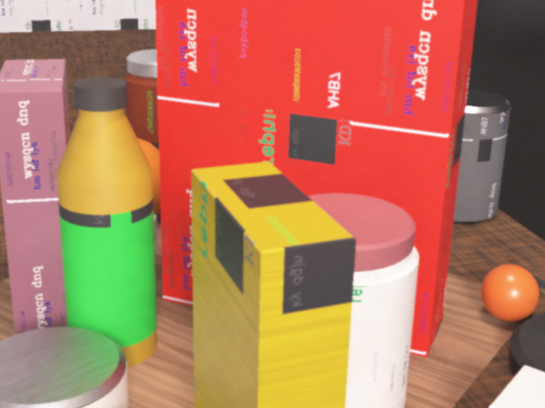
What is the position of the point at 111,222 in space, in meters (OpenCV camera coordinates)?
(-0.093, 0.011, 0.479)

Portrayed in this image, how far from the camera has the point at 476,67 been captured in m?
1.36

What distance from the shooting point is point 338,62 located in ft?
1.60

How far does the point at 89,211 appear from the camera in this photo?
0.48 metres

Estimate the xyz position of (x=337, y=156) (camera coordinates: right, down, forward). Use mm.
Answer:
(40, -29, 508)

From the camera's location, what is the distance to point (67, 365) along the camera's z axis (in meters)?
0.46

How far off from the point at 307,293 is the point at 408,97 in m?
0.21

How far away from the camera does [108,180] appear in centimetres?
47.1

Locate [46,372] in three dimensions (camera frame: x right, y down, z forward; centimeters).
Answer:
(-12.2, 9.1, 45.0)

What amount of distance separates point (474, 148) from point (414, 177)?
0.776 ft

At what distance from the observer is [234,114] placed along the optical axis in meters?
0.53

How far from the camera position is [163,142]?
55.3cm

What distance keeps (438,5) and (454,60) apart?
32mm

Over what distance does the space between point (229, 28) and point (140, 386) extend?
0.23 meters

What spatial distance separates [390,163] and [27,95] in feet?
0.73

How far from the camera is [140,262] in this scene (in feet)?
1.64

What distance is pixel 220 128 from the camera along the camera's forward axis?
0.53 metres
